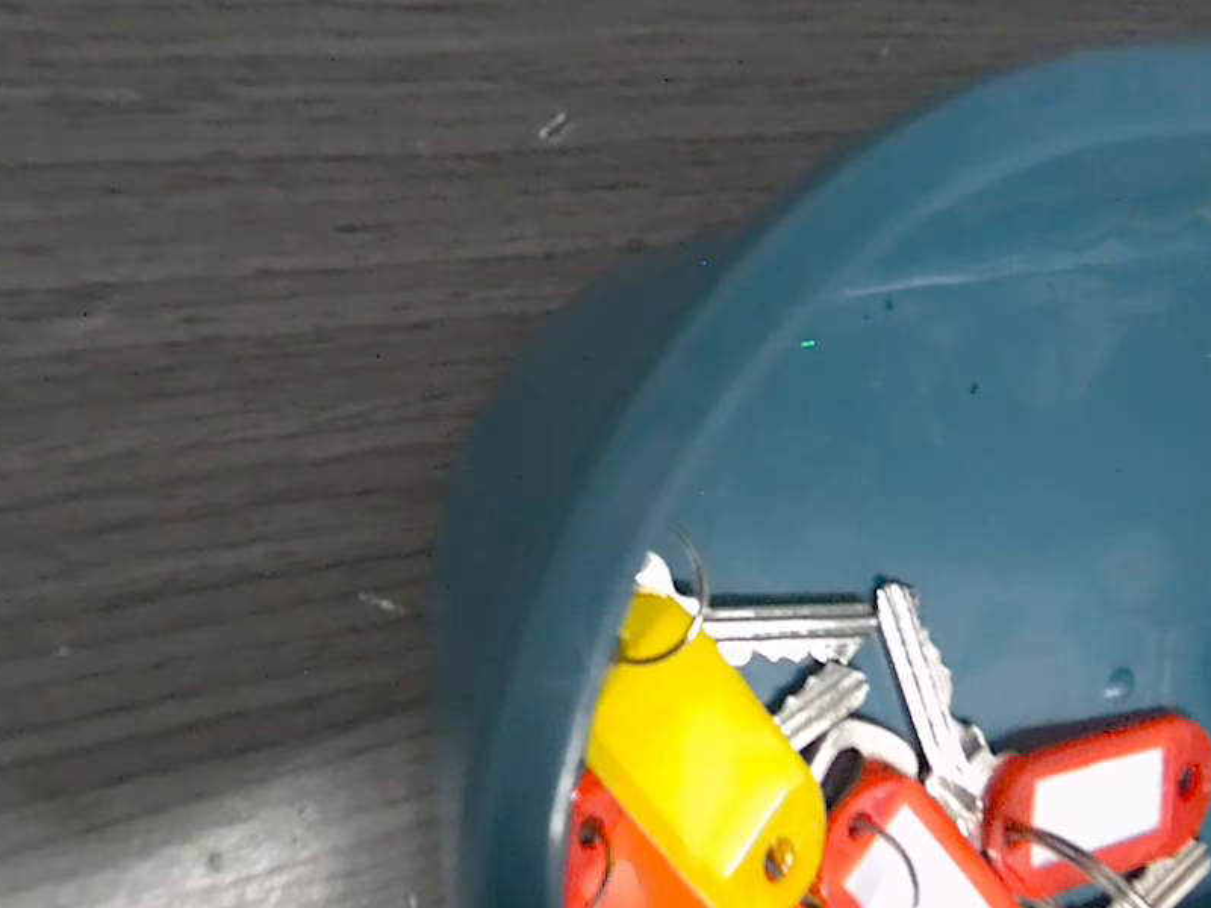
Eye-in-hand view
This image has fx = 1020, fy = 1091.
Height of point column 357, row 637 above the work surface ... 0.0 centimetres.
